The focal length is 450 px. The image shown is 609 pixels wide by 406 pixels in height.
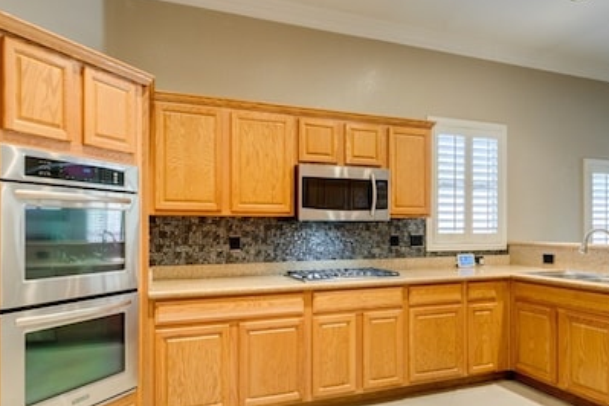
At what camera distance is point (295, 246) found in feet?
12.1

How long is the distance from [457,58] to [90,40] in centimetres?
320

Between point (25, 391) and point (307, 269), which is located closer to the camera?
point (25, 391)

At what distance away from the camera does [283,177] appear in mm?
3363

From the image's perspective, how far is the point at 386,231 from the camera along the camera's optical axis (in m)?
4.01

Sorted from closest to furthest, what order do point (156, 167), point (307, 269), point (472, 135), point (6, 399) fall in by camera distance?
point (6, 399)
point (156, 167)
point (307, 269)
point (472, 135)

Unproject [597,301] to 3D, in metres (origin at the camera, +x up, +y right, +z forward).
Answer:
(-0.67, 1.98, 2.93)

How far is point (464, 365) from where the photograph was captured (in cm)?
346

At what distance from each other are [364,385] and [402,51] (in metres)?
2.94

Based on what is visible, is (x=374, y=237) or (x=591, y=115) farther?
(x=591, y=115)

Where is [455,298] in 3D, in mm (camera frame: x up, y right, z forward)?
(-749, 1187, 3453)

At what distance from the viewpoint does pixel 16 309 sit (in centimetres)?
205

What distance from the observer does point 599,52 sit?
185 inches

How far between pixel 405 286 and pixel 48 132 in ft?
7.99

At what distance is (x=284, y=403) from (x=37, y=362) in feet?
4.92

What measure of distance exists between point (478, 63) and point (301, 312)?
3.14 meters

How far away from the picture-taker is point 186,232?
11.1ft

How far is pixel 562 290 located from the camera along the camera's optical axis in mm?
3194

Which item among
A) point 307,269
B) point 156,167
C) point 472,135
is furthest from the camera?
point 472,135

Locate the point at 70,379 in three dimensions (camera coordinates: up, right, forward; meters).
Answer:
(-0.88, -1.16, 2.28)

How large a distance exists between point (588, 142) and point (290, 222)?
3671 mm

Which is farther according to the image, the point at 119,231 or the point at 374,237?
the point at 374,237

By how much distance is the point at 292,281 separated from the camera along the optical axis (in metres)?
3.15
